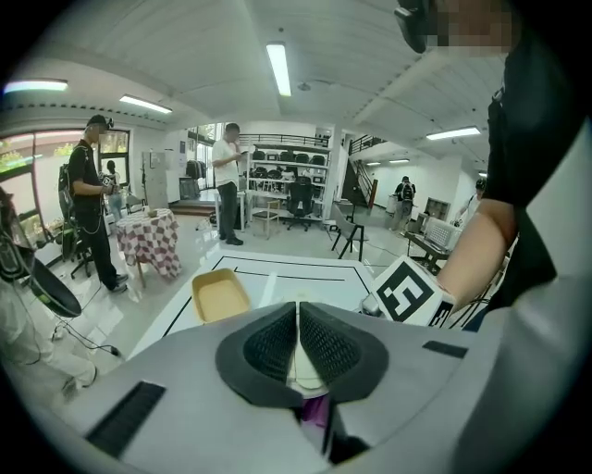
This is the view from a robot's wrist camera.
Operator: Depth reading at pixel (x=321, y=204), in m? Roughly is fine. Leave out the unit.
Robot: 4.0
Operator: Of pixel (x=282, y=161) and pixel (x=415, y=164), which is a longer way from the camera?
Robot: pixel (x=415, y=164)
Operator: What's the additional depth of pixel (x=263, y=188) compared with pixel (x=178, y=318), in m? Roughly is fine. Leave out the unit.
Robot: 3.5
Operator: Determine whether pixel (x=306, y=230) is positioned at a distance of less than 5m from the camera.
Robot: Yes.
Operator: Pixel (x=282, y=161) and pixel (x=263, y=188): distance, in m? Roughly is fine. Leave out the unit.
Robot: 1.0
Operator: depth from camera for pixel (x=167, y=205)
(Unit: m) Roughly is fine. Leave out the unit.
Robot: 3.6
